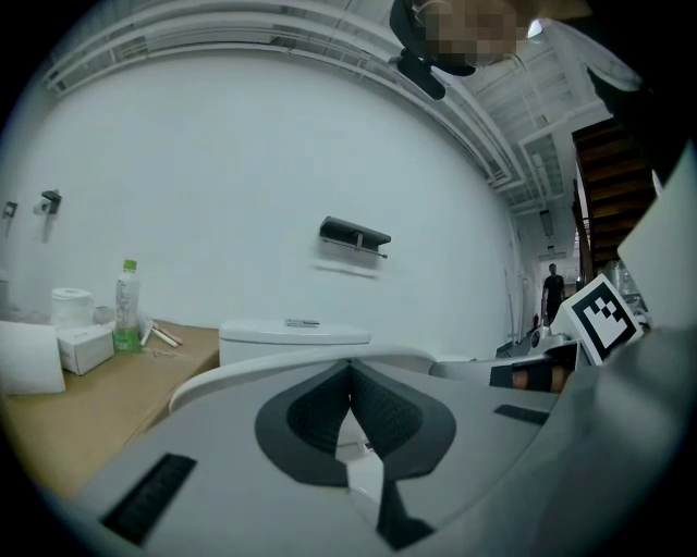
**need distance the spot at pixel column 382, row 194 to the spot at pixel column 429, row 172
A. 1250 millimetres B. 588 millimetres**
B

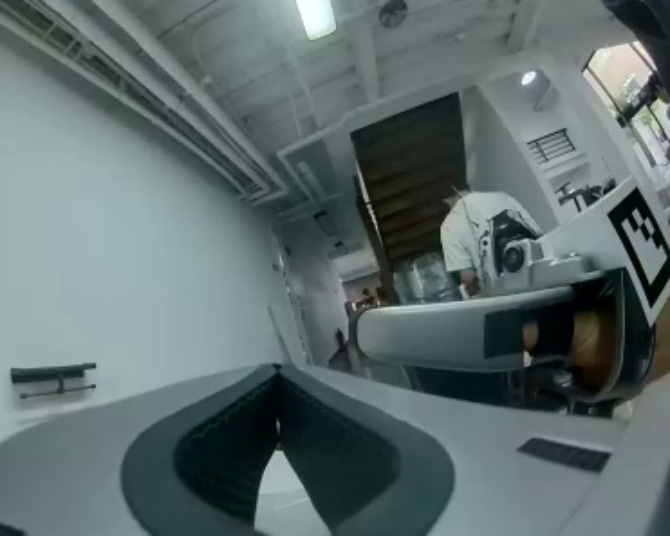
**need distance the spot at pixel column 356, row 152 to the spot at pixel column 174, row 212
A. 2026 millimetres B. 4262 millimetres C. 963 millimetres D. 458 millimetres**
A

